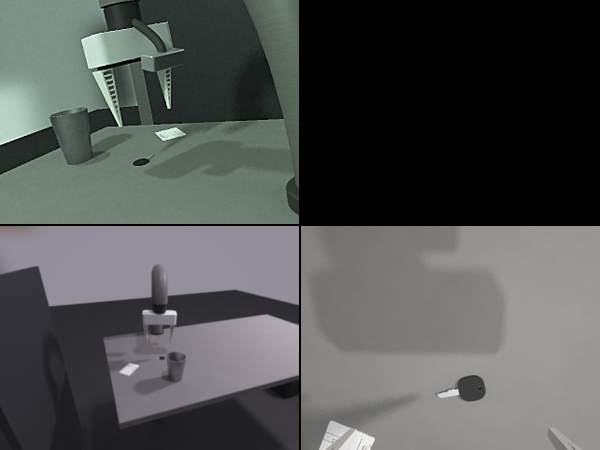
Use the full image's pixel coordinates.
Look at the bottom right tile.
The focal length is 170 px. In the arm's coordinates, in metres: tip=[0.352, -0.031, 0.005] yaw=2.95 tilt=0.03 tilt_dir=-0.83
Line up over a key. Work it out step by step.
Key: pixel (467, 389)
Where the gripper would land: (454, 370)
Error right in the picture ≈ 0.014 m
Error up in the picture ≈ -0.020 m
Picture right, in the arm's axes = (cos(yaw), sin(yaw)) = (cos(2.95), sin(2.95)) = (-0.982, 0.190)
Picture up, in the arm's axes = (-sin(yaw), cos(yaw)) = (-0.190, -0.982)
Move = error right * picture right + error up * picture up = 0.014 * (-0.982, 0.190) + (-0.020) * (-0.190, -0.982) = (-0.010, 0.022) m
Target = tip + move = (0.352, -0.031) + (-0.010, 0.022) = (0.342, -0.009) m
Distance to move = sqrt((-0.010)^2 + 0.022^2) = 0.024 m
Lined up to begin with (within 0.02 m)? 0.024 >= 0.02, so no
